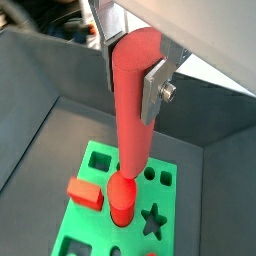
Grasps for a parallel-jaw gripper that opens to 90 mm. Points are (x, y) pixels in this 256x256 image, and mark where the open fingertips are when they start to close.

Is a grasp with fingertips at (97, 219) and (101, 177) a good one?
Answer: No

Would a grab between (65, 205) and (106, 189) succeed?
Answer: No

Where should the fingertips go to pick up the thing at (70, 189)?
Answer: [[77, 209], [94, 183]]

